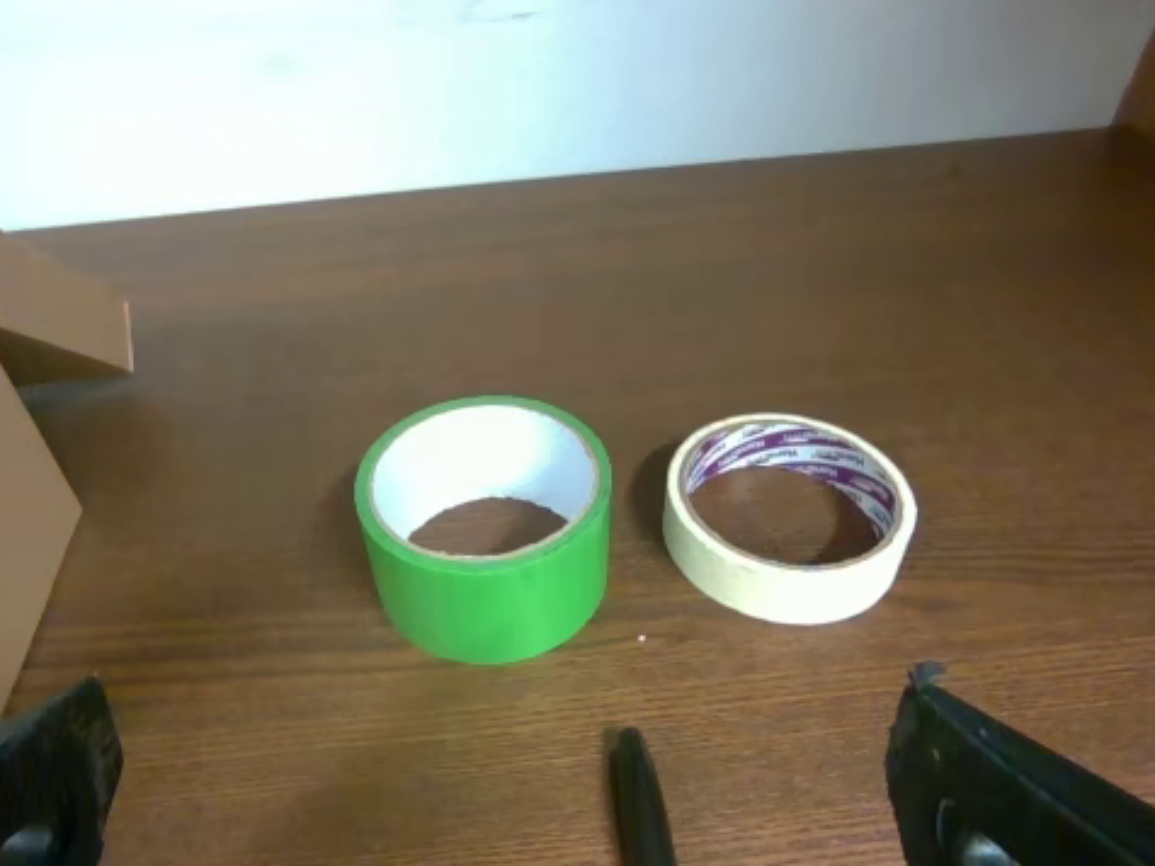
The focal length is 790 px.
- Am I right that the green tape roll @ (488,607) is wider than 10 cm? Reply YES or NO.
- NO.
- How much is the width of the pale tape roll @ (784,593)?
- 8.8 cm.
